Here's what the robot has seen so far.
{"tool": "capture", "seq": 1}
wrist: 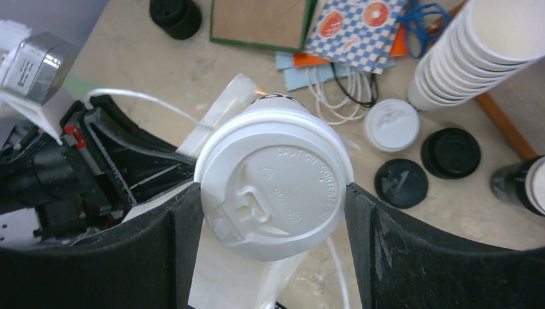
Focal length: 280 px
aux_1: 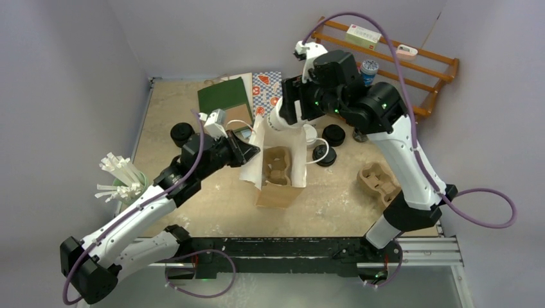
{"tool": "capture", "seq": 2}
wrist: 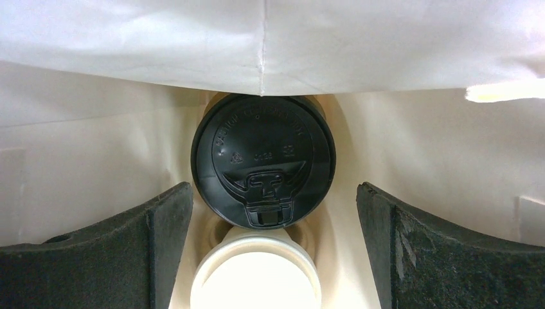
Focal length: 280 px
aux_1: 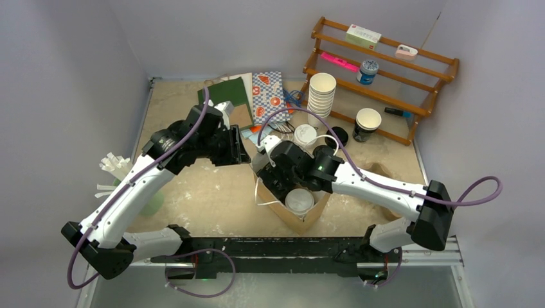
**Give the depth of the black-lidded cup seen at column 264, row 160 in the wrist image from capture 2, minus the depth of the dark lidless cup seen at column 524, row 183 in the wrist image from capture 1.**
-21.8 centimetres

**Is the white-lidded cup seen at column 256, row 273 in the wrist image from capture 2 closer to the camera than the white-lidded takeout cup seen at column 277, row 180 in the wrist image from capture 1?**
Nope

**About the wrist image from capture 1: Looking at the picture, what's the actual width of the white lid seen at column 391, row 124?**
9.1 centimetres

